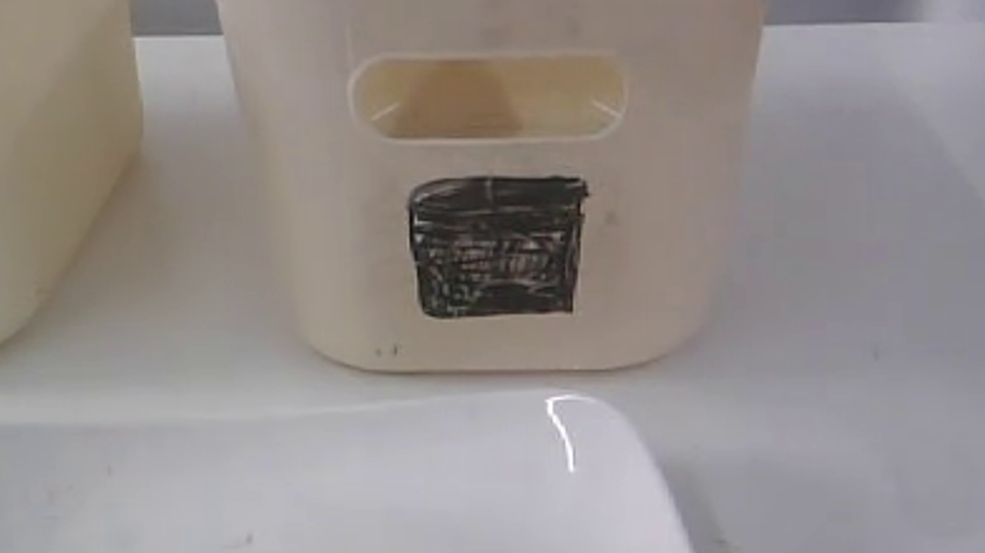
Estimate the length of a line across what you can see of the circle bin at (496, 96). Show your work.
Physical size ≈ 15.2 cm
Edge pixels: (244, 105), (747, 105)
Size in pixels = 747 - 244 = 503 px
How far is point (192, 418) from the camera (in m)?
0.414
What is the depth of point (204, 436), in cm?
41.2
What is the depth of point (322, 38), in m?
0.344
